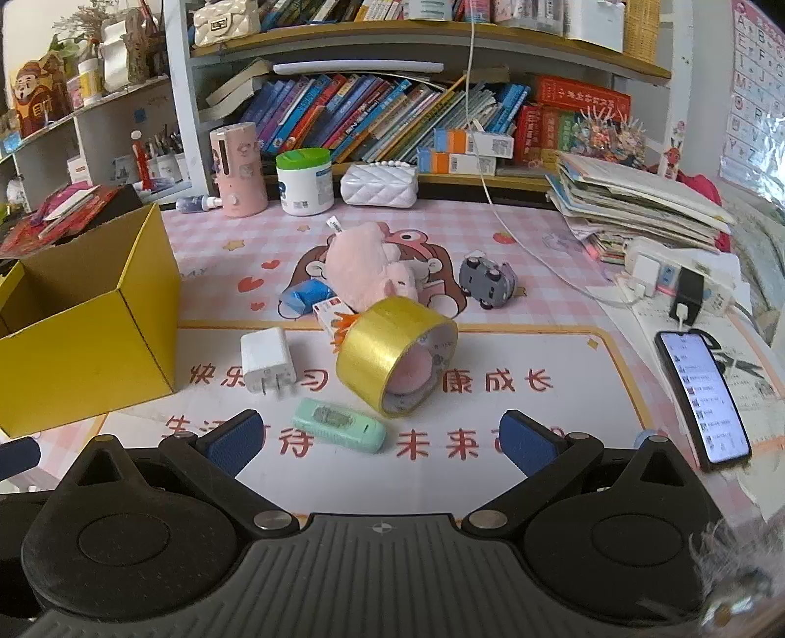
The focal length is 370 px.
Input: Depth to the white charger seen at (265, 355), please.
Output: Estimated at 30 centimetres.
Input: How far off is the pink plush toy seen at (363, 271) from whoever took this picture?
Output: 34 centimetres from the camera.
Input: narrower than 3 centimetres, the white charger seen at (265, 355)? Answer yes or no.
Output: no
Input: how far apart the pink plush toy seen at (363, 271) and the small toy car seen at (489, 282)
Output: About 13 centimetres.
